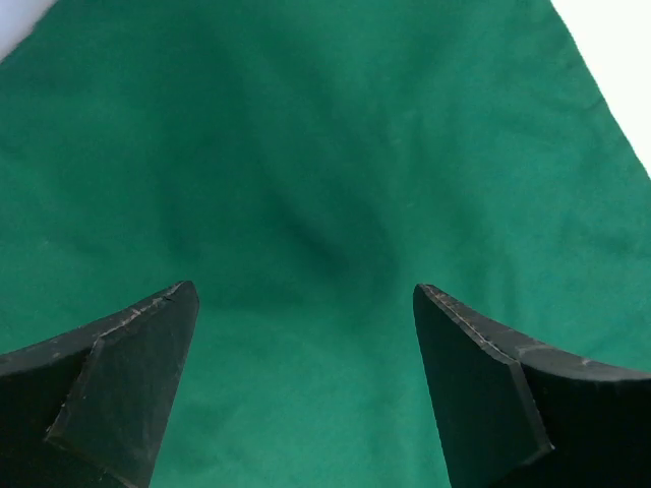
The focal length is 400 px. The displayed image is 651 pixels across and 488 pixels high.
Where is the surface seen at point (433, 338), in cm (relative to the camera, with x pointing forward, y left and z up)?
(12.6, -3.7, -2.9)

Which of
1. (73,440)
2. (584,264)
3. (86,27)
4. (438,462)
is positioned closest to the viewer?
(73,440)

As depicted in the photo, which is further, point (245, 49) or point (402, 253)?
point (402, 253)

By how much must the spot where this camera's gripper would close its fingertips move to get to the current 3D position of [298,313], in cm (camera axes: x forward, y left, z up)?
(3.0, 0.3, -1.3)

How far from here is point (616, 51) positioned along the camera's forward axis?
0.156 m

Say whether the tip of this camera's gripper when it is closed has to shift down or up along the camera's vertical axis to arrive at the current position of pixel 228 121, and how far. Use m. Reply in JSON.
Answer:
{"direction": "up", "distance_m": 0.067}

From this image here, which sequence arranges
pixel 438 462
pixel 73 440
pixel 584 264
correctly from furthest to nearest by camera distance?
1. pixel 438 462
2. pixel 584 264
3. pixel 73 440

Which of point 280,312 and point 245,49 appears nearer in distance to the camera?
point 245,49

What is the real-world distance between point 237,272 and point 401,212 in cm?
7.5

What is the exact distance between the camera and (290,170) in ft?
0.534

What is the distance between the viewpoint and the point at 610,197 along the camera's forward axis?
0.563 feet

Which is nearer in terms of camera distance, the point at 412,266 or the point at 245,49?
the point at 245,49

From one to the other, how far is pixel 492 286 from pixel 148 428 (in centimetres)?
14.9

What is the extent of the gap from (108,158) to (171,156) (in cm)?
2.5

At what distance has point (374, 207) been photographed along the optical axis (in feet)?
0.553

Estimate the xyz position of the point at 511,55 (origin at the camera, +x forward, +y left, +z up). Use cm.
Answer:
(15.6, -7.6, 7.6)

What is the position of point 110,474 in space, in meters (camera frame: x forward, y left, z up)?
(0.092, 0.048, -0.053)

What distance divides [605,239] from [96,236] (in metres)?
0.223

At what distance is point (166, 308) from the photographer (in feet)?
0.402

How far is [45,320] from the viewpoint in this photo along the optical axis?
177 mm

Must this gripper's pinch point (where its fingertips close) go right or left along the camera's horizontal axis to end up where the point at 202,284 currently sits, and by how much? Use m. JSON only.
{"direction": "left", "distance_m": 0.045}

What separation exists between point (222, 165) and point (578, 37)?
14.9 cm

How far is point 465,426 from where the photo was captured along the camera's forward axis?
0.099 m

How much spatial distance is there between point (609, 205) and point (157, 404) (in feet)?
0.638

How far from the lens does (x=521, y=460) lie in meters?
0.072

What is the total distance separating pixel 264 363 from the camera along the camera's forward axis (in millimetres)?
185

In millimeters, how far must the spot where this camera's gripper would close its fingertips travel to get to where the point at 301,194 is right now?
42
